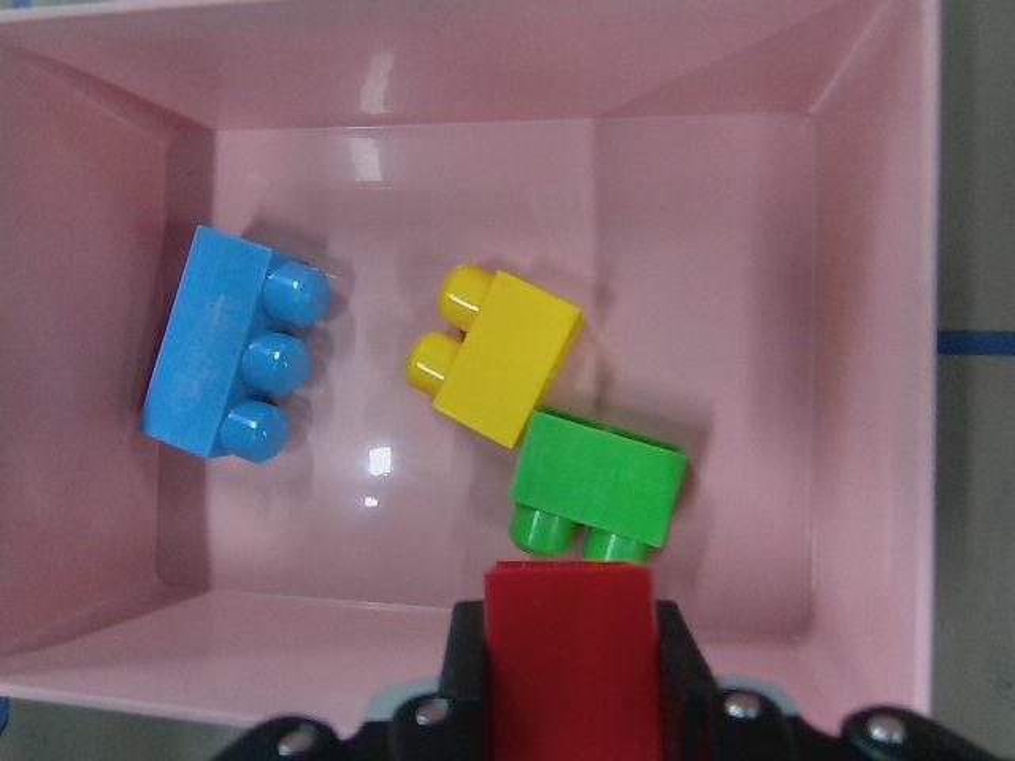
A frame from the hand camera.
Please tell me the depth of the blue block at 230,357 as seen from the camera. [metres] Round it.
0.31 m
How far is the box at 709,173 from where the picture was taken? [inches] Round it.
12 in
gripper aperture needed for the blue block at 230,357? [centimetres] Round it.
6 cm
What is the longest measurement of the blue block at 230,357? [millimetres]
94 mm
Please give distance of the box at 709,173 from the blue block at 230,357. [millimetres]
219 mm
